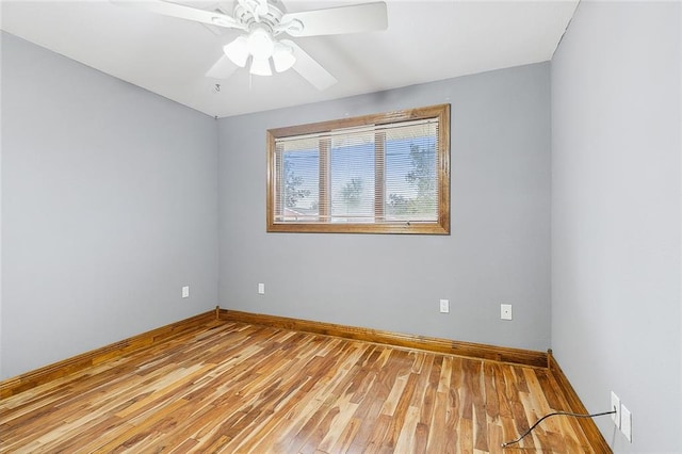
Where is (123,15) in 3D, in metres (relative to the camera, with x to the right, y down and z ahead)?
(-1.31, -1.27, 1.82)

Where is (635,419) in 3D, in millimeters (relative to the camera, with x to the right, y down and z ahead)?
(1113, 726, 1146)

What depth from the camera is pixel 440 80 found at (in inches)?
104

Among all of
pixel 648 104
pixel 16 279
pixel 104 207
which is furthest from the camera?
pixel 104 207

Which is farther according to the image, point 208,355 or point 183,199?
point 183,199

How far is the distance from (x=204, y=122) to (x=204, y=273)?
5.65 feet

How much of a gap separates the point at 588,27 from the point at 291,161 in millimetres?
2529

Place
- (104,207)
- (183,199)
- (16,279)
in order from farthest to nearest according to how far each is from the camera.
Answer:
(183,199), (104,207), (16,279)

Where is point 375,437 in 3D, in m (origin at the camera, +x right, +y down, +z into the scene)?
(0.18, 1.11, 1.60)

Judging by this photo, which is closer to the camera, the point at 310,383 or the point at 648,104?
the point at 648,104

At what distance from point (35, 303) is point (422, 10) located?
3.17m

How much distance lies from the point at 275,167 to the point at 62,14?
1.90m

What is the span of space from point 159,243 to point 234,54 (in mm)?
2160

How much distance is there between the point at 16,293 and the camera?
2.02 metres

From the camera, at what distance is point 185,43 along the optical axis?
2094mm

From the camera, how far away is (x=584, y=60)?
1.65 m

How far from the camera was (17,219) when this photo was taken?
202 cm

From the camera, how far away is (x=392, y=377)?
2.22 m

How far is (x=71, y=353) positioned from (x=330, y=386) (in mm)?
1987

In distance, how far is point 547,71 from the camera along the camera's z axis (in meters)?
2.34

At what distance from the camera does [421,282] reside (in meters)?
2.71

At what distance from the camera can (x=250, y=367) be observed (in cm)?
239

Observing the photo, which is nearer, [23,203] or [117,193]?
[23,203]
